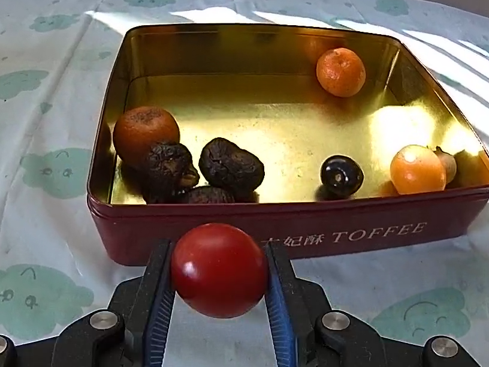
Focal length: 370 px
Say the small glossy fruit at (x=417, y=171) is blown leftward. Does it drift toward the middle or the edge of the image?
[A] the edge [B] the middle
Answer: B
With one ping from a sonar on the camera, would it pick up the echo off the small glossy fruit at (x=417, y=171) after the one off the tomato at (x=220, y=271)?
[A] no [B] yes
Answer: B
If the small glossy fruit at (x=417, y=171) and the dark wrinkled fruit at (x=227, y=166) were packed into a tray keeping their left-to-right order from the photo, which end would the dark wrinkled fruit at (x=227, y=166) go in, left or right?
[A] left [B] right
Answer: A
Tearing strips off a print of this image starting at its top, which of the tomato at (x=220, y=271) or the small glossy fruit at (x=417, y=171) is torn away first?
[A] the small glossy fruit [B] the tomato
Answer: A
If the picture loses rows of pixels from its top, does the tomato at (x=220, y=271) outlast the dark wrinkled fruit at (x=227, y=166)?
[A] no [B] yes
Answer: B
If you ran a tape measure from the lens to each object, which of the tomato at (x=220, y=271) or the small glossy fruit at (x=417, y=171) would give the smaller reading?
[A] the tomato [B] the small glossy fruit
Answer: A
